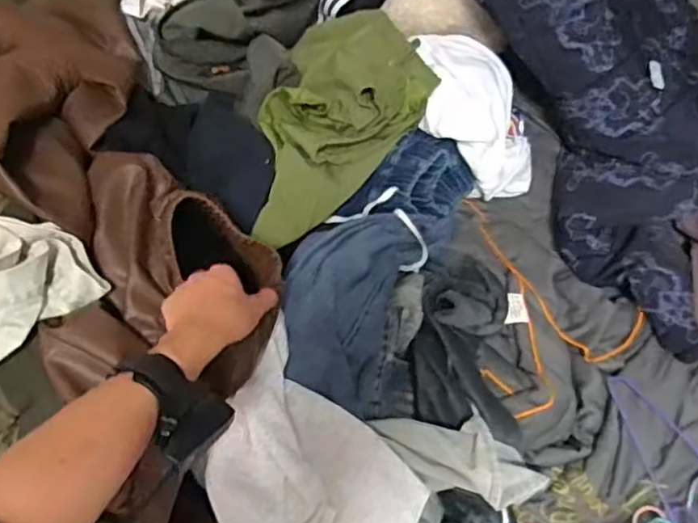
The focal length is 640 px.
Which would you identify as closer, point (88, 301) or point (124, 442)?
point (124, 442)

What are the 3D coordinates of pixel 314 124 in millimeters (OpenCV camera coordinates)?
(-46, -187, 888)

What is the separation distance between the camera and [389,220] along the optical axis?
87.4cm

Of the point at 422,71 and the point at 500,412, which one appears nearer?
the point at 500,412

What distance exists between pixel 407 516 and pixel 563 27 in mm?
686

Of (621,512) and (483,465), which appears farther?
(621,512)

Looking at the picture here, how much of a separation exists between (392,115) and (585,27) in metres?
0.29

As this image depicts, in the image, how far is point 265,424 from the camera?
68.1 centimetres

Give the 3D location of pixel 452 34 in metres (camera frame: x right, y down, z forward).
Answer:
(0.170, -0.370, 1.053)

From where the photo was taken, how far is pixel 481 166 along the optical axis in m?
0.99

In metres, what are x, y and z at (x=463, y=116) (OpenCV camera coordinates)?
(0.174, -0.218, 0.968)

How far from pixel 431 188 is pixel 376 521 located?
17.28 inches

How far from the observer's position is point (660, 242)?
0.93 meters

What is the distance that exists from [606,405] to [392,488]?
1.195 feet

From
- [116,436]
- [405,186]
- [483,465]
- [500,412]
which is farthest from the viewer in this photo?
[405,186]

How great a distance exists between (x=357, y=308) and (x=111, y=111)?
1.391ft

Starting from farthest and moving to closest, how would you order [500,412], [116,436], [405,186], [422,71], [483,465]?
[422,71], [405,186], [500,412], [483,465], [116,436]

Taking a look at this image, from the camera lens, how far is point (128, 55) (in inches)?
36.58

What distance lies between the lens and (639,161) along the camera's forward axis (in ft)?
3.05

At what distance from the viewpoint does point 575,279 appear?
975 mm

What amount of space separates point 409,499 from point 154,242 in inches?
16.87

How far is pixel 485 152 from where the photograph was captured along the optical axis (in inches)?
38.71

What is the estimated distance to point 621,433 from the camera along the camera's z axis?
0.86 m
